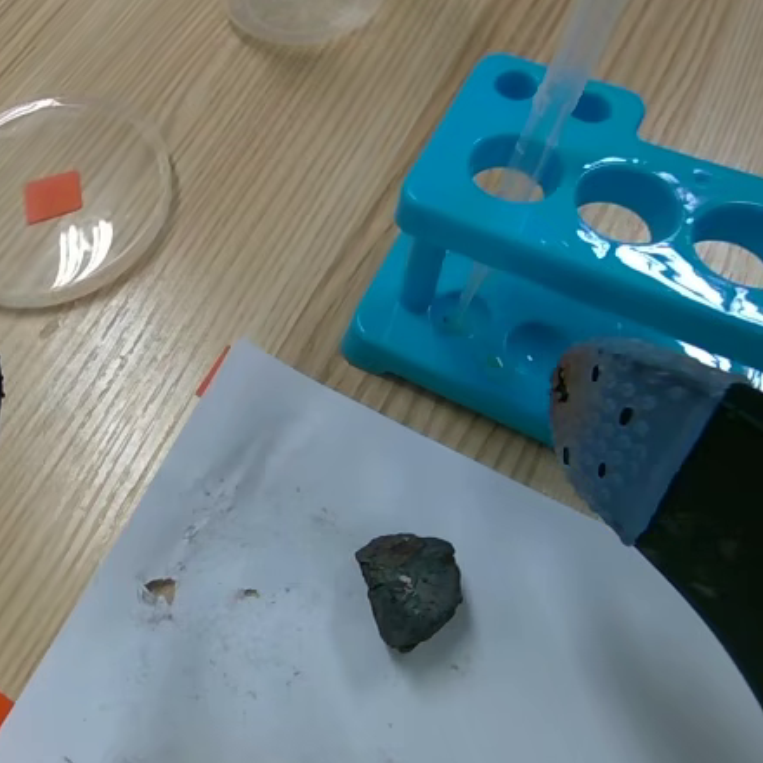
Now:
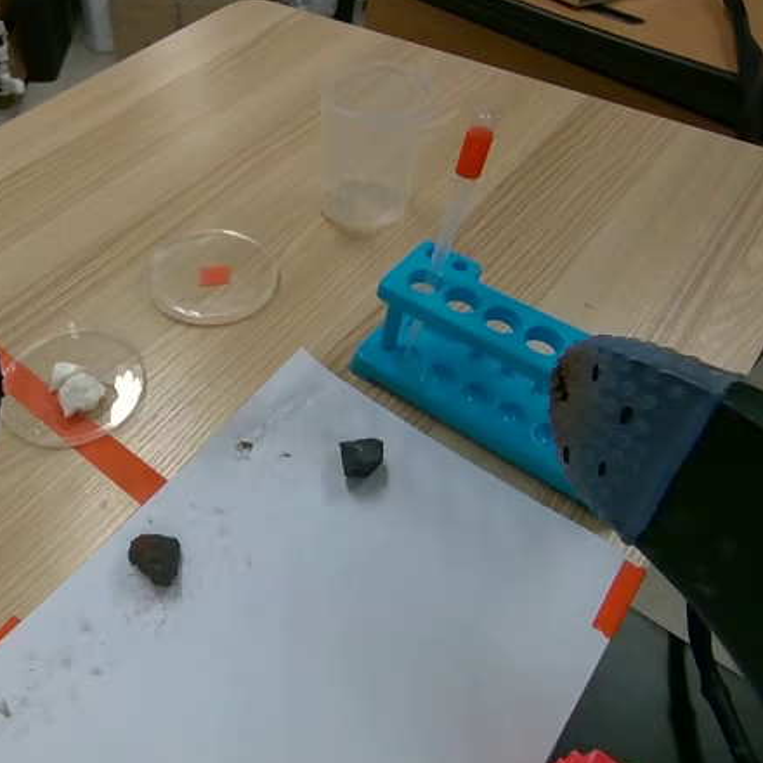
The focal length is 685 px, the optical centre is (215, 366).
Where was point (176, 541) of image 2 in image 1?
out of view
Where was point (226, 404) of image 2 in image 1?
[109, 487]
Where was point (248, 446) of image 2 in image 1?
[167, 588]
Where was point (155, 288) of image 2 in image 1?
out of view
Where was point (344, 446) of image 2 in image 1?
[371, 575]
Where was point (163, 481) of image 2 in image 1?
[5, 705]
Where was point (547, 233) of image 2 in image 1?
out of view
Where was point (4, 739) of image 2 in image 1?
out of view
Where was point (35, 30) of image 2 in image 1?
out of view
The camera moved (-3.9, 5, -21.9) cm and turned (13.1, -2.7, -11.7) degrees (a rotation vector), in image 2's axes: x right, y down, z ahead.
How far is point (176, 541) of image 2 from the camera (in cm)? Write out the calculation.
In image 1: out of view, so can't triangulate
Depth: about 34.1 cm
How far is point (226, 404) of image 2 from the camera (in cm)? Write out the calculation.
In image 1: (109, 487)
Lens distortion: small
Corrected for the turn = (109, 487) rotated by (-13.1, 2.7, 11.7) degrees = (96, 633)
Parallax in y = 633 - 404 = 229 px
Pixels from centre = 633 - 366 = 267 px
Depth = (focal length * move down - pixels from centre * move ahead) / parallax = (685 * 5 - 267 * (-21.9)) / 229 = (3425 - (-5847.3)) / 229 = 9272.3 / 229 = 40.5 cm
